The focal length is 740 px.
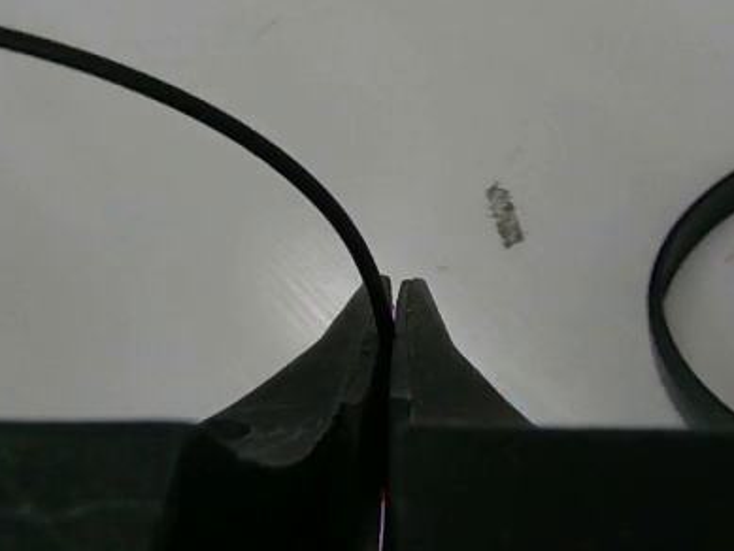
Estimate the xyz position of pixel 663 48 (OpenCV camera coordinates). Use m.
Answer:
(0.138, -0.106, 0.327)

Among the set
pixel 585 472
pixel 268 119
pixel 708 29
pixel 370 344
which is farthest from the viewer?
pixel 268 119

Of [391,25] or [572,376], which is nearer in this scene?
[572,376]

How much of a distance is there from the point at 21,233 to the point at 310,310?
0.166 metres

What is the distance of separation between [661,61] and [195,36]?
24.8cm

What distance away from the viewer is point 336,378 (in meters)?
0.094

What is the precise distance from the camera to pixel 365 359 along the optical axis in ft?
0.332

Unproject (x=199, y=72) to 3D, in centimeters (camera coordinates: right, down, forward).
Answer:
(-9.0, -10.9, 39.7)

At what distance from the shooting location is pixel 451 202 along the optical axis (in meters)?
0.328

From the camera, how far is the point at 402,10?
37.5 cm

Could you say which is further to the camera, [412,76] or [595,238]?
[412,76]

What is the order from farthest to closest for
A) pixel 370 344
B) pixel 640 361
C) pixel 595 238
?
pixel 595 238
pixel 640 361
pixel 370 344

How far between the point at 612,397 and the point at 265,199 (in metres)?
0.180

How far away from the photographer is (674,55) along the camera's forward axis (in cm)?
32.4

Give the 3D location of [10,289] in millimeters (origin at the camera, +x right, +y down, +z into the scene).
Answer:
(-174, 6, 376)

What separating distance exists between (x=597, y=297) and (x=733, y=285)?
2.06 inches

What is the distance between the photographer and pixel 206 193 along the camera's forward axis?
36.6 cm

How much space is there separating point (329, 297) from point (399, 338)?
0.721 feet

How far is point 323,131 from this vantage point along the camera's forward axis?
361 millimetres

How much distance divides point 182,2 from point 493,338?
0.881 feet

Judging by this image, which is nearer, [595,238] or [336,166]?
[595,238]

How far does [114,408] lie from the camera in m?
0.337

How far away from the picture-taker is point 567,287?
0.985ft
